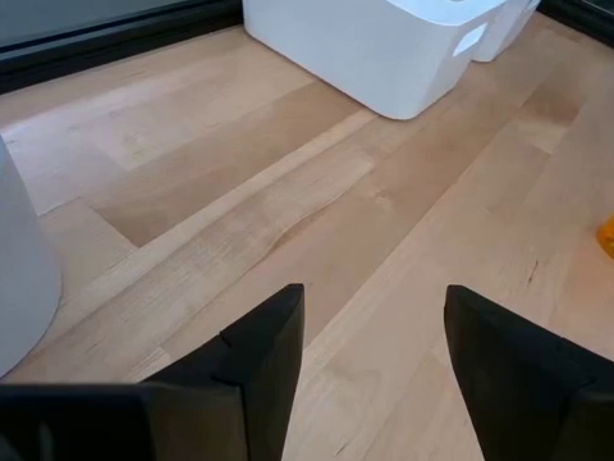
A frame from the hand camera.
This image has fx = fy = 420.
Of the spot at (x=145, y=236) and the spot at (x=339, y=441), the camera is closer to the spot at (x=339, y=441).
The photo places the spot at (x=297, y=170) at a depth of 26 cm.
Looking through the camera, the spot at (x=500, y=213) is about 27 cm away.
The spot at (x=252, y=369) is at a depth of 6 cm.
The z-distance from the camera to the spot at (x=67, y=153) is 24 cm.
